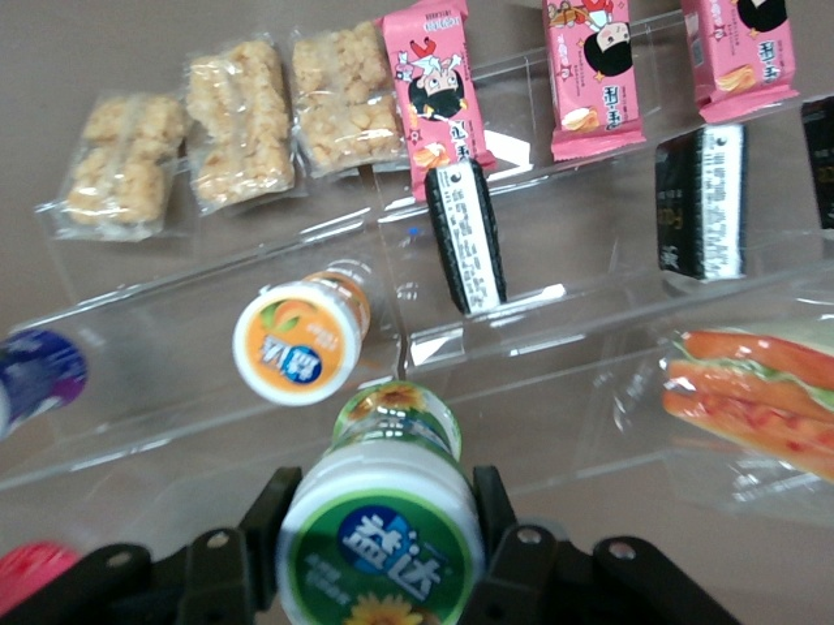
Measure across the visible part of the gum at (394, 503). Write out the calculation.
Physical size ≈ 4.6 cm
Opposite edges: (291, 503), (474, 503)
Size in pixels = 474 − 291 = 183 px
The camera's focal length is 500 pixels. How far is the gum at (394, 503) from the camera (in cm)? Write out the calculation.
Depth = focal length × physical size ÷ size in pixels = 500 × 4.6 ÷ 183 = 12.6 cm
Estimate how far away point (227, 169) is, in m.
0.331
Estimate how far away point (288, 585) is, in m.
0.122
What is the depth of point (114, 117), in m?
0.346
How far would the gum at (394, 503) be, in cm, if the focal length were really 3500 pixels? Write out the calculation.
Depth = focal length × physical size ÷ size in pixels = 3500 × 4.6 ÷ 183 = 88.0 cm
